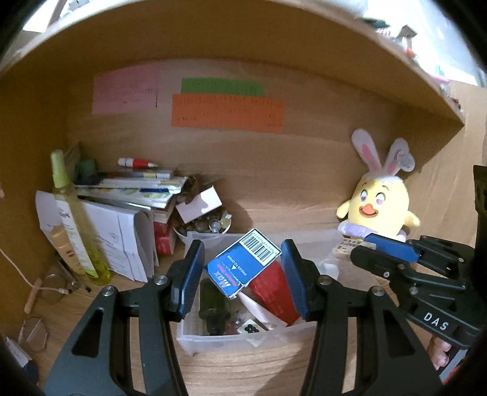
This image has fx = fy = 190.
Which one's nearer, the small open box at column 199, row 204 or the blue staple box at column 242, row 266?
The blue staple box.

real length of the small open box at column 199, row 204?
About 7.3 cm.

What's the actual width across the small open box at column 199, row 204?
About 3.3 cm.

Report the depth value at the yellow bunny-eared plush.
About 31.2 cm.

